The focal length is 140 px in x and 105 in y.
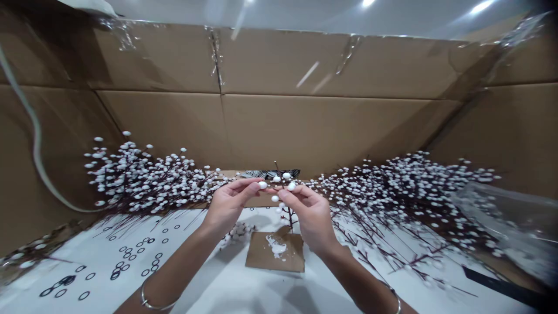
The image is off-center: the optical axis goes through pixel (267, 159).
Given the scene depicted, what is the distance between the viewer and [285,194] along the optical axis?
0.203 meters

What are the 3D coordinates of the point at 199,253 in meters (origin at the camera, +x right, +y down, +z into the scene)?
(-0.095, 0.175, 0.193)

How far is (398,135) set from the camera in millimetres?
515

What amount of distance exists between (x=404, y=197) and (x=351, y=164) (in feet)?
0.722

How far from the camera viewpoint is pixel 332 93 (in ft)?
1.347

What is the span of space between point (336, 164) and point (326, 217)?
458 mm

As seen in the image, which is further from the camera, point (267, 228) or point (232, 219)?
point (267, 228)

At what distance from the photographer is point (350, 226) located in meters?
0.412

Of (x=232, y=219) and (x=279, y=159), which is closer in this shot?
(x=232, y=219)

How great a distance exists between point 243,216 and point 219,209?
265mm

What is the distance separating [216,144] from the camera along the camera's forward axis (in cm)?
50.4

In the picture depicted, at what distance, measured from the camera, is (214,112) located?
0.435m

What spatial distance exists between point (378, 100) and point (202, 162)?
670 mm

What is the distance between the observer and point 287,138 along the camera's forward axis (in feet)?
1.658

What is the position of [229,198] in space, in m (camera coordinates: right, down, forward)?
(-0.060, 0.082, 0.218)

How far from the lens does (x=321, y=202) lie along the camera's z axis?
0.670ft

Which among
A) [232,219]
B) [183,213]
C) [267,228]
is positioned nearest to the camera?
[232,219]

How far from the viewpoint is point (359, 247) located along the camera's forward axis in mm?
349

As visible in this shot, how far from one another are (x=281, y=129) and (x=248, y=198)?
0.354 metres

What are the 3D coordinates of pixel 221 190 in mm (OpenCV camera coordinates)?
(-78, 71, 236)

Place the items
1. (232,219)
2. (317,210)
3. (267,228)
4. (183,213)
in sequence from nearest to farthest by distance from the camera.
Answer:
(317,210) → (232,219) → (267,228) → (183,213)

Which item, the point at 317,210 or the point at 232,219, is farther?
the point at 232,219

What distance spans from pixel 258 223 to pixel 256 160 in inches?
11.59
